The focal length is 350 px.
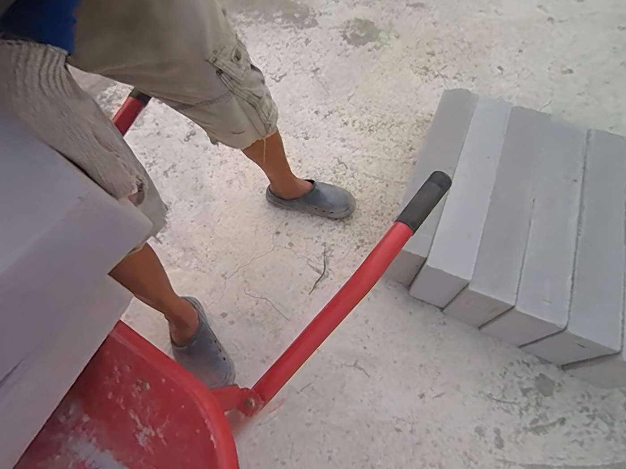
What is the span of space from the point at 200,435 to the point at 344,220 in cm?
74.7

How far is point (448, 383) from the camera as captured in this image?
83.7cm

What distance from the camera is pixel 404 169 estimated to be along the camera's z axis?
1.142 m

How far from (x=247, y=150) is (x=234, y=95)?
10.74 inches

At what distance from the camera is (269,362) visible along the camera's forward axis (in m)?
0.887

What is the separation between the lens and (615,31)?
4.592 feet

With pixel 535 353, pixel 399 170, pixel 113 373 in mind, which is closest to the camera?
pixel 113 373

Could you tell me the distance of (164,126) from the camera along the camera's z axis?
125.8 centimetres

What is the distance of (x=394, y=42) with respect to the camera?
1435mm

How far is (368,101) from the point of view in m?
1.288

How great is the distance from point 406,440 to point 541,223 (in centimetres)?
59.7

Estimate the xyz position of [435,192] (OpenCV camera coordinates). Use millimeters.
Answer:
(185, -64, 520)

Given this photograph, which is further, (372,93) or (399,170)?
(372,93)

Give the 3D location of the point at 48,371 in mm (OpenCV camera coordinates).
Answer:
(-303, 157, 395)

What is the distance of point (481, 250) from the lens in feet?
2.575

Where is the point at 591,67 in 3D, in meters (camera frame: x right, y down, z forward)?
(1.040, -0.625, 1.289)

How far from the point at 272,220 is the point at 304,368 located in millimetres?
442

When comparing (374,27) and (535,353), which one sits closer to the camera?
(535,353)

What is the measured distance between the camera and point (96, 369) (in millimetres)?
502

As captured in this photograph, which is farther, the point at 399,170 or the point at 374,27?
the point at 374,27

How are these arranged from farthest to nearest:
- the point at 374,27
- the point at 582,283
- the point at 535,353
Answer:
the point at 374,27 > the point at 535,353 > the point at 582,283

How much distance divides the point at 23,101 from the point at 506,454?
40.44 inches

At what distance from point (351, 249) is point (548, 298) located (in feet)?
1.621
